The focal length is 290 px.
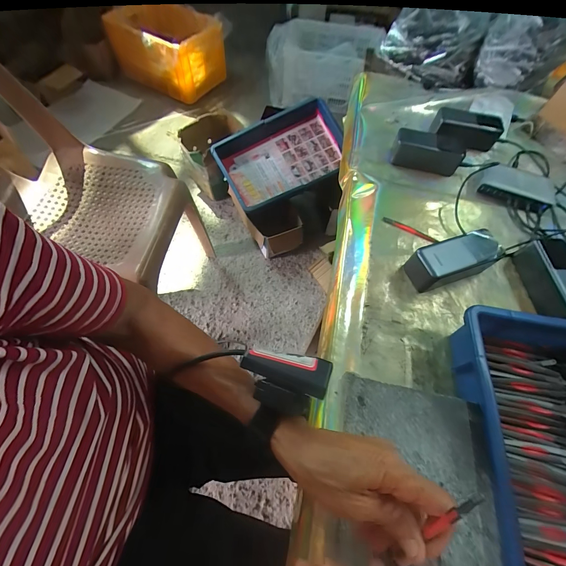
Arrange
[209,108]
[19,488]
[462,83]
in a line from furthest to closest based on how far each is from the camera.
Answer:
[209,108]
[462,83]
[19,488]

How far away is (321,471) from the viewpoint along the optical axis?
0.199m

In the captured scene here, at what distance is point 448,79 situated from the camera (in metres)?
0.702

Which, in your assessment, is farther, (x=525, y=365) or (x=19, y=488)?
(x=525, y=365)

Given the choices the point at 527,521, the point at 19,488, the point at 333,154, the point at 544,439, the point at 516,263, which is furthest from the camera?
the point at 333,154

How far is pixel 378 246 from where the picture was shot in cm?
47.9

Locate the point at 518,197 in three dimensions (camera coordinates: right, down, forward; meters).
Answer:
(0.429, -0.156, 0.530)

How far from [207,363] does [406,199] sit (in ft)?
1.521

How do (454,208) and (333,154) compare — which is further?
(333,154)

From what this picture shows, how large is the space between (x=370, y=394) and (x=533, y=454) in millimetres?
197

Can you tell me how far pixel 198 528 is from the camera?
0.402m

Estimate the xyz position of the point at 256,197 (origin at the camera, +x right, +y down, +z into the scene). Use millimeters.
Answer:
(-91, -295, 1005)

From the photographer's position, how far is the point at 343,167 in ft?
2.079

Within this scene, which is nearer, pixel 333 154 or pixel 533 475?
pixel 533 475

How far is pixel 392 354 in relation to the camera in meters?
0.400

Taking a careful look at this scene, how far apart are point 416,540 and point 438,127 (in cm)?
67.4

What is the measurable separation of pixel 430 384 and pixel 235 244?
0.846 meters

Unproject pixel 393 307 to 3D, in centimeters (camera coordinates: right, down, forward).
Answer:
(16.4, 3.6, 43.2)

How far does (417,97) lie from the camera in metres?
0.685

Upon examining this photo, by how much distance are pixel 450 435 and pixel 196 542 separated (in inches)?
14.28

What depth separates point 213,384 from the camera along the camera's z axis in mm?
249

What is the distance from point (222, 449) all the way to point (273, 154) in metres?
0.933

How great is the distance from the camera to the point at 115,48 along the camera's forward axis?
124.3 cm
